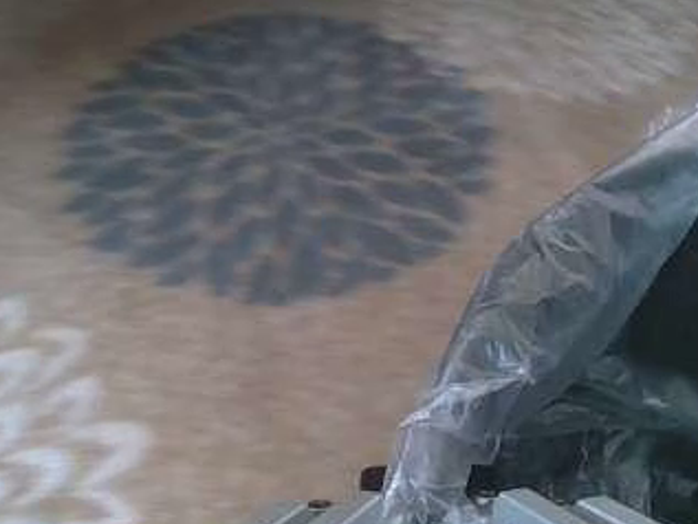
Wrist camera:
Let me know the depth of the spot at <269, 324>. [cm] 62.9
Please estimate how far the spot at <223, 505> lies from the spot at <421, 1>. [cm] 57.6
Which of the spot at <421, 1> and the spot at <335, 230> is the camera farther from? spot at <421, 1>
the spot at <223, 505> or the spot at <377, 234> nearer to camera spot at <223, 505>
